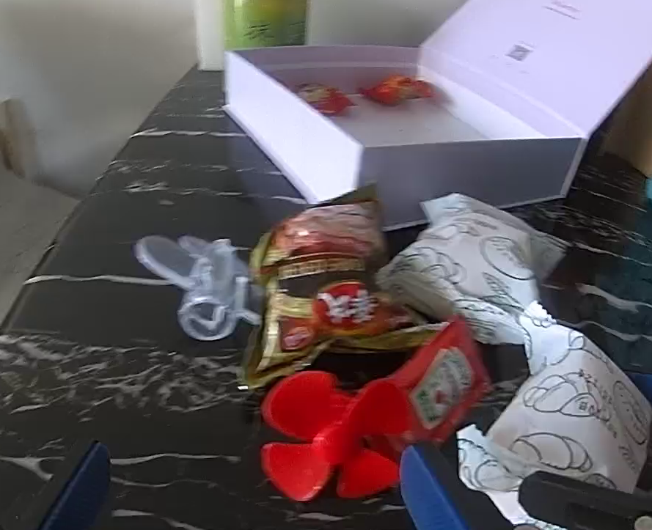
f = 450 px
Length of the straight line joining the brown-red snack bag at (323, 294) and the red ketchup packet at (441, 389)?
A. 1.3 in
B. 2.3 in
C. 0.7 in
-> B. 2.3 in
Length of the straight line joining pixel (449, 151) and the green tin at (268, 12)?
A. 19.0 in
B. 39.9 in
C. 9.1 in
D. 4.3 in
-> C. 9.1 in
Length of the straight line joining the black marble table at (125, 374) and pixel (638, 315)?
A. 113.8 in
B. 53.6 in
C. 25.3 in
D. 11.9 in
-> D. 11.9 in
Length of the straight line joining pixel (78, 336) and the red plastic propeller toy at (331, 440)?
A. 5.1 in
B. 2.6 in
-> A. 5.1 in
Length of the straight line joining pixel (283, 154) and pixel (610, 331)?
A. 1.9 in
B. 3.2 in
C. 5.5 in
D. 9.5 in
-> D. 9.5 in
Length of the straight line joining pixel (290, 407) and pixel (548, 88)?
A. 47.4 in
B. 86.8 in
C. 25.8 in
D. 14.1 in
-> D. 14.1 in
